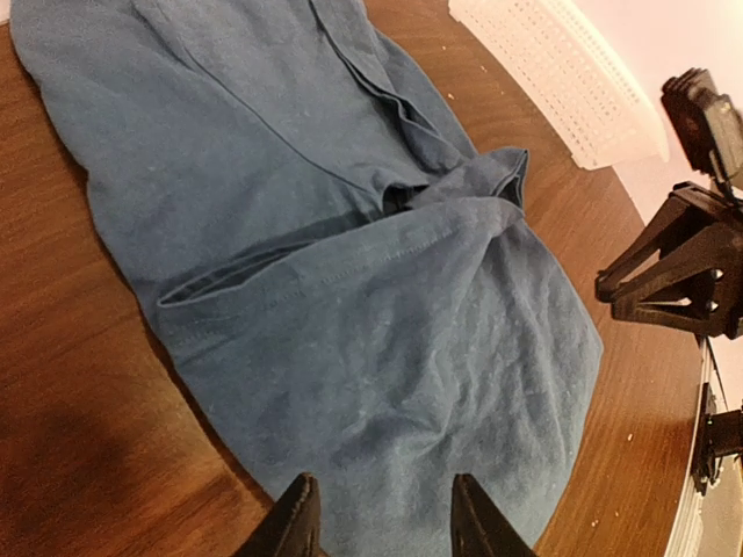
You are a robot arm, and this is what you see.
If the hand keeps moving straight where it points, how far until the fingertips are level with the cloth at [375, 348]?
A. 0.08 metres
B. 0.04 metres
A
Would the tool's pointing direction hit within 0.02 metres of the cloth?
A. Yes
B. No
A
